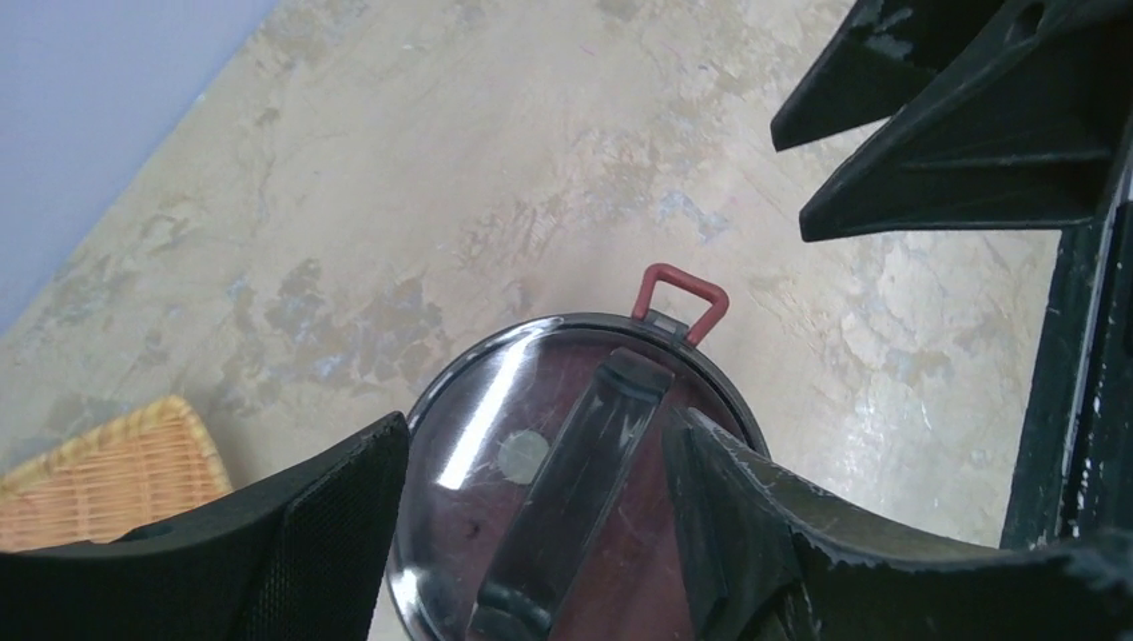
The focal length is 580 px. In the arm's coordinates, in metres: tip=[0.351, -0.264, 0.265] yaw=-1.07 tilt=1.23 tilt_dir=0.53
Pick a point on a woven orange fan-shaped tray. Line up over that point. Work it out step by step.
Woven orange fan-shaped tray: at (131, 473)
Spot straight below the gripper: (558, 445)
Offset right in the image ≈ -0.298 m
Offset up in the image ≈ 0.015 m, after correcting for the viewing angle (in raw pixels, the point is below the landing spot)
Image right, in the arm's axes = (cos(yaw), sin(yaw)) = (cos(-1.07), sin(-1.07)) = (0.480, -0.877)
Image up, in the arm's axes = (-sin(yaw), cos(yaw)) = (0.877, 0.480)
Move = offset right * image right + offset up * image up = -0.298 * (0.480, -0.877) + 0.015 * (0.877, 0.480) = (-0.130, 0.269) m
Target = tip + move = (0.351, -0.264) + (-0.130, 0.269) = (0.221, 0.005) m
Length of the move = sqrt((-0.130)^2 + 0.269^2) = 0.299 m
Lined up to begin with (within 0.02 m)? 0.299 >= 0.02, so no
